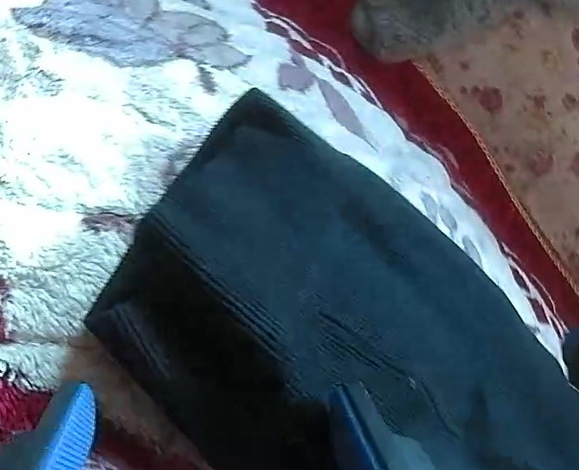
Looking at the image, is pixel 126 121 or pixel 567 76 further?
pixel 567 76

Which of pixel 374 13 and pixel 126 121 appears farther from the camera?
pixel 374 13

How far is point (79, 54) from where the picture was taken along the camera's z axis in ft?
0.661

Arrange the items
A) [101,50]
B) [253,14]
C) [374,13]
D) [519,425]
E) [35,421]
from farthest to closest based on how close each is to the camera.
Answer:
[374,13]
[253,14]
[101,50]
[519,425]
[35,421]

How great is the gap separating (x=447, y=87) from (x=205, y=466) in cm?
42.2

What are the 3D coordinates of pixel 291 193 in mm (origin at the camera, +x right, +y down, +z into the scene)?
(1, -14, 164)

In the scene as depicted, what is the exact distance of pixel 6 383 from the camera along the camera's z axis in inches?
4.40

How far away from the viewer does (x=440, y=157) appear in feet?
1.242

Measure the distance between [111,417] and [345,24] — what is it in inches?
15.41

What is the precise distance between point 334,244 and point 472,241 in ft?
0.634

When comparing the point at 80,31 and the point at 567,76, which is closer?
the point at 80,31

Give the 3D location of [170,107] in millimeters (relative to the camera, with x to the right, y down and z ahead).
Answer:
(-50, -56, 207)

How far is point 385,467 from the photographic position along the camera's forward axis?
8.3cm

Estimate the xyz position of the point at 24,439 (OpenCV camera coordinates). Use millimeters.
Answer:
(-51, 40, 80)

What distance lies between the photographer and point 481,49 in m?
0.435

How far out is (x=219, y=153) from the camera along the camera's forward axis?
0.163m

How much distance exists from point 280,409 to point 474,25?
418 mm

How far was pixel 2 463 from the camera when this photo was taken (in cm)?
7.2

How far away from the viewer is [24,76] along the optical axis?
6.96 inches

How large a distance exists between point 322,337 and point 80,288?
7.4 centimetres

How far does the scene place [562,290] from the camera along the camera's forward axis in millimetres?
443

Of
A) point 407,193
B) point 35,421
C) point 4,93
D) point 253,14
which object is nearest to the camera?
point 35,421
